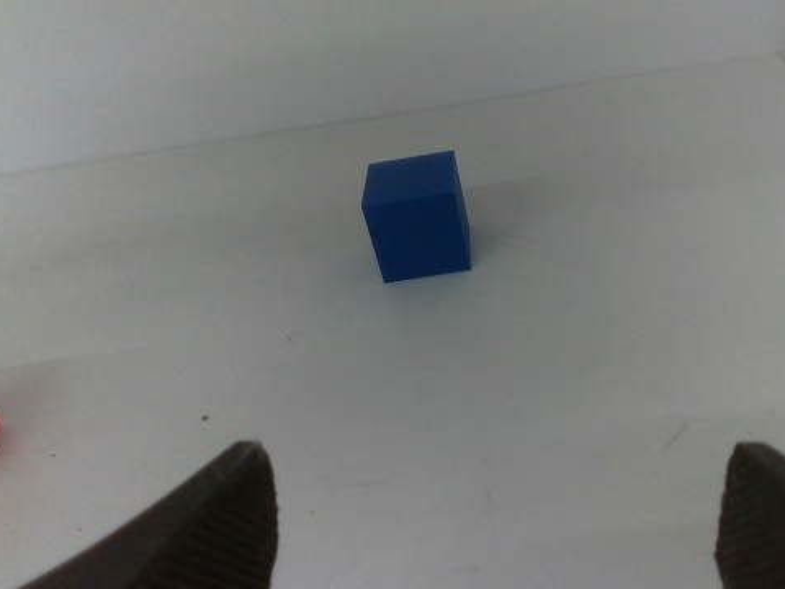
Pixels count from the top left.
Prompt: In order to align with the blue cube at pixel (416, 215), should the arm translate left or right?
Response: left

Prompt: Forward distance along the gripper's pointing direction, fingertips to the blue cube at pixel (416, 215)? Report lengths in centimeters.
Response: 28.7

